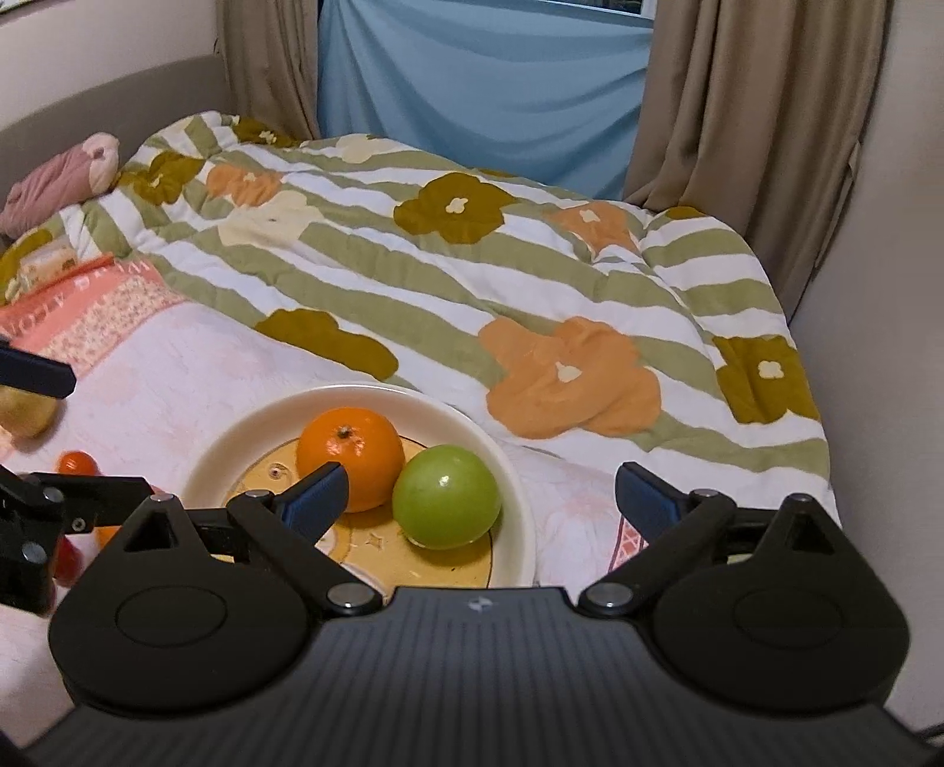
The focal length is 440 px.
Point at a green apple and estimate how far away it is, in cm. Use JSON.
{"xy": [447, 499], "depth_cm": 20.5}
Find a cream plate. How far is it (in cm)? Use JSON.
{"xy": [253, 454], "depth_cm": 25.0}
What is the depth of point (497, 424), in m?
0.549
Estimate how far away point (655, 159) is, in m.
1.002
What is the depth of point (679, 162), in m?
0.900
